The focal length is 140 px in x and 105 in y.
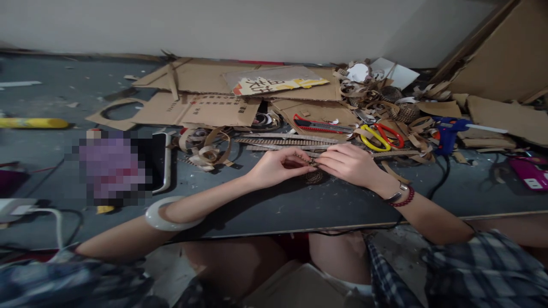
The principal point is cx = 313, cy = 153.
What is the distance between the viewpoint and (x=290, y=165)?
25.8 centimetres

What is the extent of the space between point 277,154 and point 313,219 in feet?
0.534

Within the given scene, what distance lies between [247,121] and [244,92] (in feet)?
0.326

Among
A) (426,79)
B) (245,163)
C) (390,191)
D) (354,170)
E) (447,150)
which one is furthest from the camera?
(426,79)

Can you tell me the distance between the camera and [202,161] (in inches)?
9.63

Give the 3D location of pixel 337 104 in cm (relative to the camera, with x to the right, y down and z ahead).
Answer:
(6.5, -18.0, 37.3)

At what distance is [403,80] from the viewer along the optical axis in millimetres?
430

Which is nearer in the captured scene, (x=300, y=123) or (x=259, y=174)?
(x=259, y=174)

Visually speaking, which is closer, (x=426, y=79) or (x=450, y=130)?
(x=450, y=130)

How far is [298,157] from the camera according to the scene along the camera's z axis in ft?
0.818

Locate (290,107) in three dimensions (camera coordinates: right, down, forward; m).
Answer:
(-0.060, -0.154, 0.341)

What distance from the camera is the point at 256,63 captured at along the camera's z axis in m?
0.454

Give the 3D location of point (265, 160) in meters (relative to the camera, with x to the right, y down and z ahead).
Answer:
(-0.077, 0.015, 0.212)

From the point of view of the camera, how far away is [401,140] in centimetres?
33.1

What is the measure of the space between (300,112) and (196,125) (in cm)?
22.3

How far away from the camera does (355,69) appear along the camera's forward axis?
0.400m

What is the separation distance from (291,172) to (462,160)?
417mm

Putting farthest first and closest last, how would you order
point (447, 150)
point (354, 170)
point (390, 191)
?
point (447, 150)
point (390, 191)
point (354, 170)

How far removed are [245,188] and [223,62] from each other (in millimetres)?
538

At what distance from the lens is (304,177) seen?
0.251 m

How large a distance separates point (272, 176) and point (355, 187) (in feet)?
0.543

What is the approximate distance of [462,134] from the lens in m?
0.350
